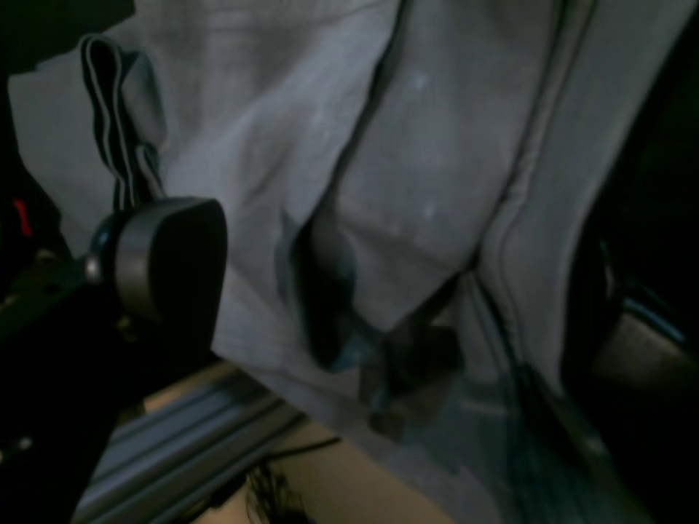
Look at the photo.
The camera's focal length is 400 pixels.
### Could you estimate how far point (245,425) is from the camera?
Approximately 0.338 m

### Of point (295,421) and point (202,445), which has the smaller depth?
Point (202,445)

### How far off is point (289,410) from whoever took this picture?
Approximately 0.365 m

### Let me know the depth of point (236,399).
Approximately 0.344 m

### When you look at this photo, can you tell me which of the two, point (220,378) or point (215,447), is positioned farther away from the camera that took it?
Point (220,378)

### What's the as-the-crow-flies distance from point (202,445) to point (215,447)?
Approximately 0.011 m

